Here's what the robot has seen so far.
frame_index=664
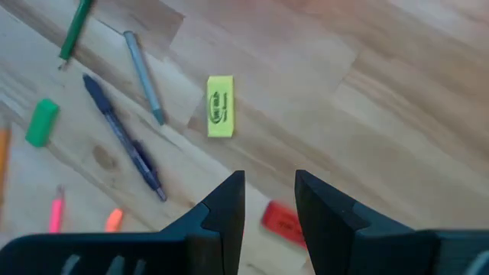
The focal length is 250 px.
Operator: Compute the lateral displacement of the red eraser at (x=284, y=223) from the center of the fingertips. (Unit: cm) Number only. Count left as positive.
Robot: -1.7
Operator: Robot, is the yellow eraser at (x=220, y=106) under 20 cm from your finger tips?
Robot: yes
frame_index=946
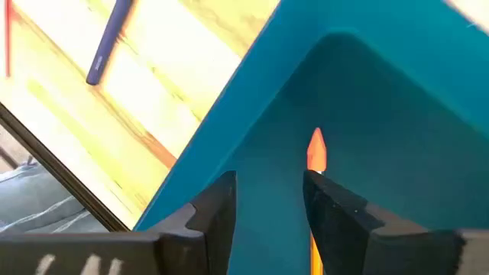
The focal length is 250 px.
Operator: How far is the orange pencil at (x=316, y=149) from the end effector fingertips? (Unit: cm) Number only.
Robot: 5.0
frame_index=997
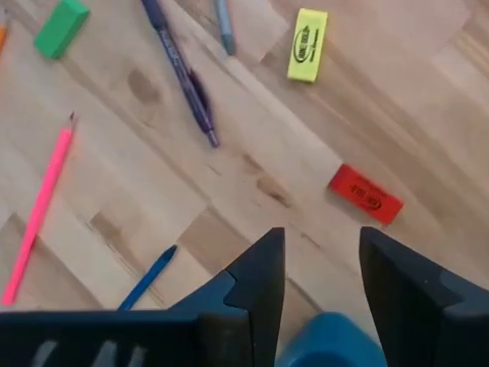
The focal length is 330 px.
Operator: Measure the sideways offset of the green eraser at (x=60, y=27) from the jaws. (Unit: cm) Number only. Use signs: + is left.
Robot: 19.6
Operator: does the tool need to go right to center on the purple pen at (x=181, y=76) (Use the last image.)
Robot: no
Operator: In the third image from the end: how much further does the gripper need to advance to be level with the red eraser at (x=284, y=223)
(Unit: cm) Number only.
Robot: 6.2
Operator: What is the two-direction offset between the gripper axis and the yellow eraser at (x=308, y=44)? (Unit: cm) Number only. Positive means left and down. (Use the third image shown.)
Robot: 0.1, -6.6
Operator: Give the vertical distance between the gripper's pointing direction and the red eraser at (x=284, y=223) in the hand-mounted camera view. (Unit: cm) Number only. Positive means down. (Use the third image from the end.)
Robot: 7.5
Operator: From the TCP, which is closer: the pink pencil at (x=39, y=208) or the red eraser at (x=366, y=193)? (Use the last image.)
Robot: red eraser
